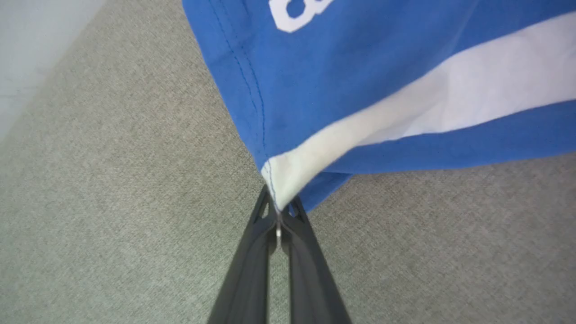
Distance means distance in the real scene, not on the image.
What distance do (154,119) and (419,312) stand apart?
0.188 meters

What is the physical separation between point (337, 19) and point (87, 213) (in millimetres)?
201

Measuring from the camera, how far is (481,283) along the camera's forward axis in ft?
0.333

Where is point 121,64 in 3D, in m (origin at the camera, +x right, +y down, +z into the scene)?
(-0.123, -0.068, 0.160)

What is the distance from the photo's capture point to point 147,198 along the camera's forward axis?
0.454 feet

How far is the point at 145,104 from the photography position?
149 millimetres

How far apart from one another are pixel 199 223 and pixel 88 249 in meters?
0.089

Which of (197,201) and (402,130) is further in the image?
(197,201)

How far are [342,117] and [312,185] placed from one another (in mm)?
37

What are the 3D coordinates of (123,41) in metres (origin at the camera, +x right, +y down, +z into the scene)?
(-0.125, -0.087, 0.163)

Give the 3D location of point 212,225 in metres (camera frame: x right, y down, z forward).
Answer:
(-0.043, 0.040, 0.127)

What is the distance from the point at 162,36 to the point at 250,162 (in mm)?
115

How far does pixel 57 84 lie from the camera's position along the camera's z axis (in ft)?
0.575

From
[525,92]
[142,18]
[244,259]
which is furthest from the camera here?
[142,18]

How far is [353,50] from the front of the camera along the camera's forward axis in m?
0.110

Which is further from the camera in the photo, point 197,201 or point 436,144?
point 197,201

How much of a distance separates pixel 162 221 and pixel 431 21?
18.3 centimetres

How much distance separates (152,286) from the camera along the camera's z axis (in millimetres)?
130

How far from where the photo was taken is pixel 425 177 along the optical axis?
0.353 ft

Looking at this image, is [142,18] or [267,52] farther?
[142,18]

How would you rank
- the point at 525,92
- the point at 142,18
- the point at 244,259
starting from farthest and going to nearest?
the point at 142,18, the point at 525,92, the point at 244,259

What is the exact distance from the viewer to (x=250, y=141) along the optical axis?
0.385 ft

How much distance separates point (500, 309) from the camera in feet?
0.329
